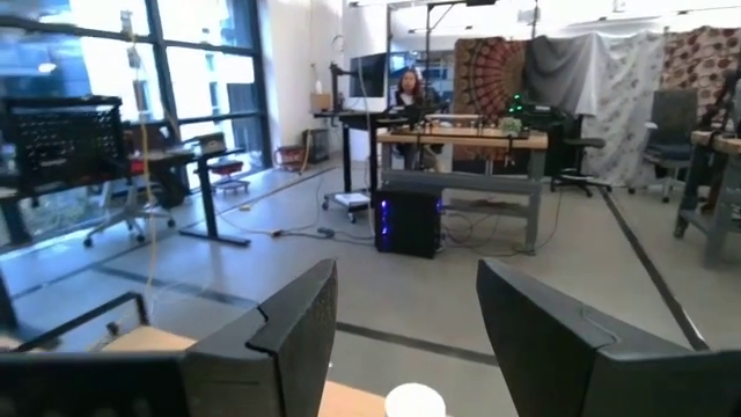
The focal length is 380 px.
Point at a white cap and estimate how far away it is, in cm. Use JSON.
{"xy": [415, 400], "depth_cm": 16.5}
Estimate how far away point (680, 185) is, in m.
3.93
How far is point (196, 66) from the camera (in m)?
4.26
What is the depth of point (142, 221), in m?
3.28
